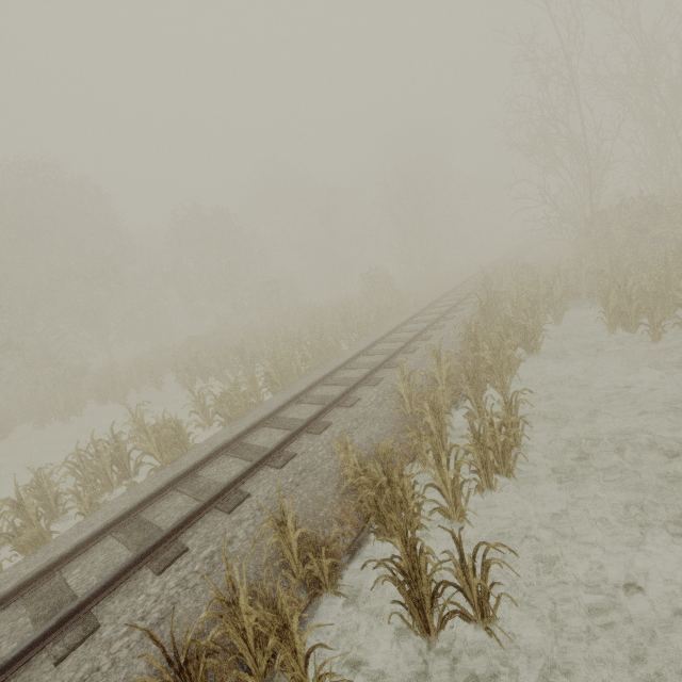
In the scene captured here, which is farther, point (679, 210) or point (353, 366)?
point (679, 210)

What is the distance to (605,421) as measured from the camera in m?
6.80

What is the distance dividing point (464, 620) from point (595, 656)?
128 cm

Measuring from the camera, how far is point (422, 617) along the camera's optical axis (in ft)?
12.4

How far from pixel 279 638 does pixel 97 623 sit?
2.84m

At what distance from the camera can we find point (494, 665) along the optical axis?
370 centimetres

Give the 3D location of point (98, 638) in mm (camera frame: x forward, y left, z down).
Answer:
(4152, 2952, 3627)

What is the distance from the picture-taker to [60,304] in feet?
67.9

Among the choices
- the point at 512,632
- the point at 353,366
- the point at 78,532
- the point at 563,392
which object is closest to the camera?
the point at 512,632

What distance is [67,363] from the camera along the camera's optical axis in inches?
786

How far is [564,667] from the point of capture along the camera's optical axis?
3.52 meters

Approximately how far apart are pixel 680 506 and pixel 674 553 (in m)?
0.87

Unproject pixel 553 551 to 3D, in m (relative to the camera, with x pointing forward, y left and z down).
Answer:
(4.68, -2.92, 2.89)

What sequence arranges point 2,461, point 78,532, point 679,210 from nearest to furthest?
1. point 78,532
2. point 679,210
3. point 2,461

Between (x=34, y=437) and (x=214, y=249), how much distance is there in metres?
17.2

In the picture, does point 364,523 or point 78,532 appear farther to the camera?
point 78,532

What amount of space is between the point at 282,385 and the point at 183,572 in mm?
7766

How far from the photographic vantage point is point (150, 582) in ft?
15.7

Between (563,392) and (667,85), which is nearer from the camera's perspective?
(563,392)

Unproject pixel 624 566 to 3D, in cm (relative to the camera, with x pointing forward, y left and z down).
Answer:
(424, -353, 280)

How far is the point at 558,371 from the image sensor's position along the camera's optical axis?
30.1 ft

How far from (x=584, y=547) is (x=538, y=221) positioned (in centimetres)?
1827

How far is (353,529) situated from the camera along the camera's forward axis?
216 inches
